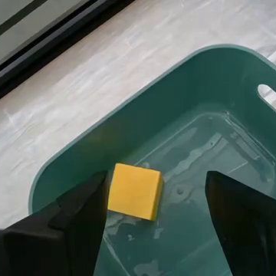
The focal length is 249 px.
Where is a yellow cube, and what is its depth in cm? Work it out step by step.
Pixel: (135, 191)
Edges: (130, 215), (140, 167)
Span in pixels = sqrt((140 - 130)^2 + (215 - 167)^2) = 49 px
Real span ≈ 3.0 cm
Depth = focal length * real span / span in pixels = 249 * 3.0 / 49 = 15.2 cm
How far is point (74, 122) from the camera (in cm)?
21.9
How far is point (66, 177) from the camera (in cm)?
15.6
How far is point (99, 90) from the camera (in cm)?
22.5
